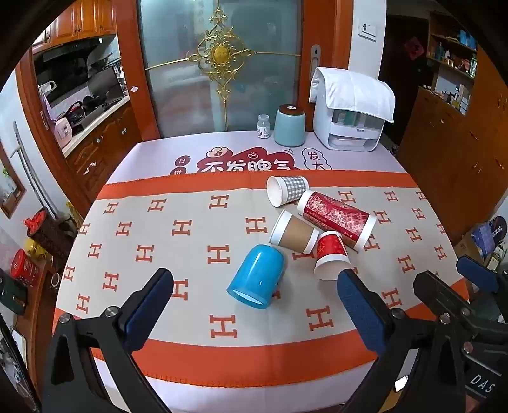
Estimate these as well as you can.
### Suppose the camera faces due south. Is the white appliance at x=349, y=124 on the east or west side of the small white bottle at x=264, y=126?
west

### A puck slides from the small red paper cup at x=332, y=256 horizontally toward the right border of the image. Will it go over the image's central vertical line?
no

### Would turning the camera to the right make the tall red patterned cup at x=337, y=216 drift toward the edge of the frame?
no

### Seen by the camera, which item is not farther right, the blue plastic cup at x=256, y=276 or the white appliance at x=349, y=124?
the blue plastic cup

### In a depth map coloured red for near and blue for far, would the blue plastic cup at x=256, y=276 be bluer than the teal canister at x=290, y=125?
no

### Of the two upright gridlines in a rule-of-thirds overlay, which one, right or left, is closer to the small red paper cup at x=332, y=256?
right

